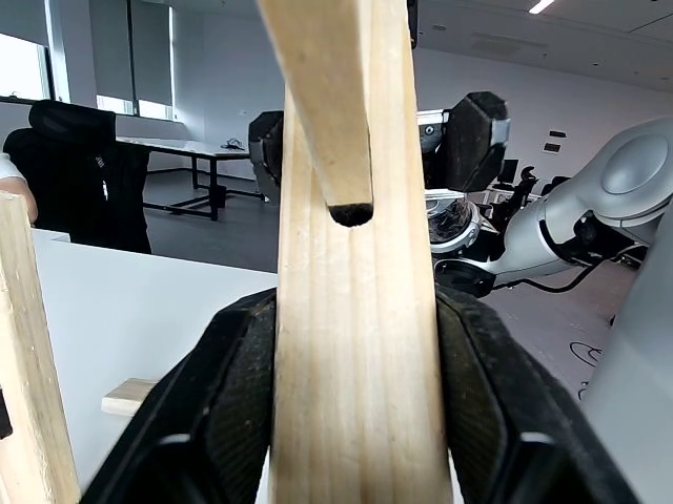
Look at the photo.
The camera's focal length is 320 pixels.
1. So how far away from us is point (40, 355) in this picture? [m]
Point (40, 355) sits about 0.165 meters away.
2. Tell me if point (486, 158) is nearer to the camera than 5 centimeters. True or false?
false
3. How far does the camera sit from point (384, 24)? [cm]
Its depth is about 10.3 centimeters.
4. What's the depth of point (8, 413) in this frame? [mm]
It's about 157 millimeters away.
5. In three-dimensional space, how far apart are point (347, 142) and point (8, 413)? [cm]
roughly 21.7 centimeters
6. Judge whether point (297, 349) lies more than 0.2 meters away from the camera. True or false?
false
